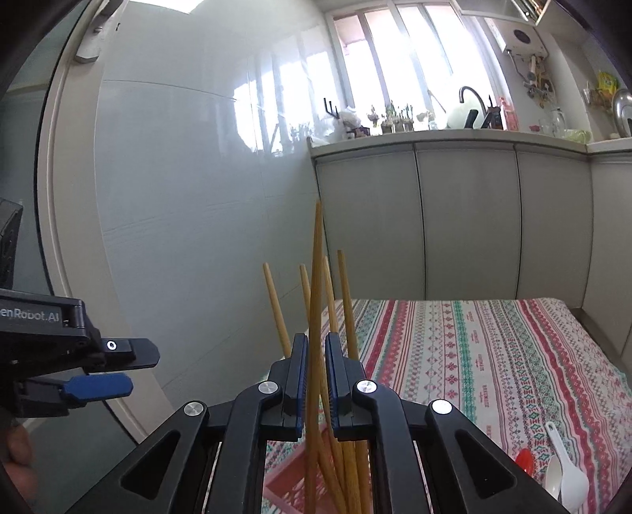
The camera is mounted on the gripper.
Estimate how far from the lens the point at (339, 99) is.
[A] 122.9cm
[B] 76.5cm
A
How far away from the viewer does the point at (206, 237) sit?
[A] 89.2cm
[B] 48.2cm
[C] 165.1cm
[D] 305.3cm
B
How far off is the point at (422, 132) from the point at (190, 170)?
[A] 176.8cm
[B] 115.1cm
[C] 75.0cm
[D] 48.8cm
C
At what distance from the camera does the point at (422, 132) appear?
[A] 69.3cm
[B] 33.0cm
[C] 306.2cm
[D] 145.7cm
A
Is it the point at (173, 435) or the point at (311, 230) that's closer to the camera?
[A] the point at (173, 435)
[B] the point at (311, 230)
A
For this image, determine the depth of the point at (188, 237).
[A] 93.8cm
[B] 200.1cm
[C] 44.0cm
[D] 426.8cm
C
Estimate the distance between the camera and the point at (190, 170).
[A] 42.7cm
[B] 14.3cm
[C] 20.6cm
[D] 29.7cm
A
